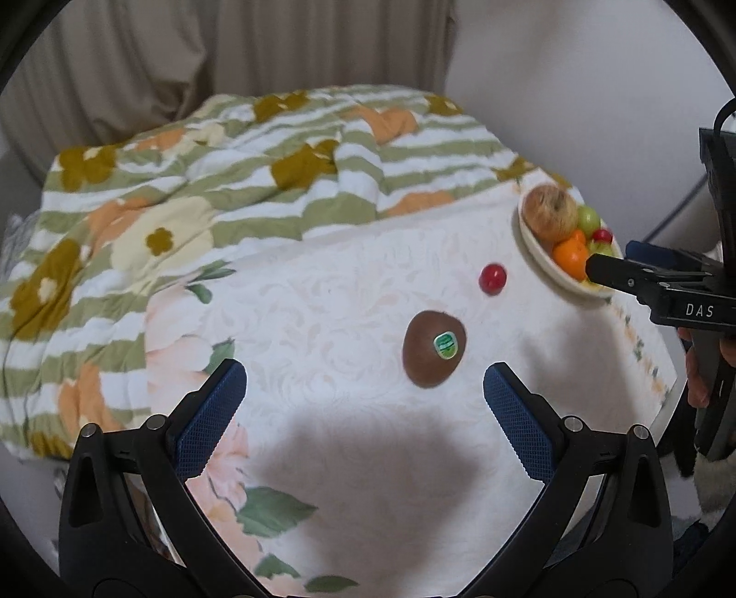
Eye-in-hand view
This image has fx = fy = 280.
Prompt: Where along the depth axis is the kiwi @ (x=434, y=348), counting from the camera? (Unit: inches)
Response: About 8.3 inches.

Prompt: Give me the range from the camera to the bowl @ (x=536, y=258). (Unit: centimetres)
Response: 30.2 centimetres from the camera.

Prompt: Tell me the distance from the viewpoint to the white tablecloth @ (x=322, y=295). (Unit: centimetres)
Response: That's 27.5 centimetres.

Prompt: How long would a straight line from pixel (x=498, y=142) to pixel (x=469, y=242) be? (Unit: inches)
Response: Estimated: 28.2 inches.

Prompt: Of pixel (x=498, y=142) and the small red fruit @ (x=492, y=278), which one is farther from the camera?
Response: The farther one is pixel (x=498, y=142).

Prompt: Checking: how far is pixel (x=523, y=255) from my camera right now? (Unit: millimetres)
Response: I'd estimate 324 millimetres.

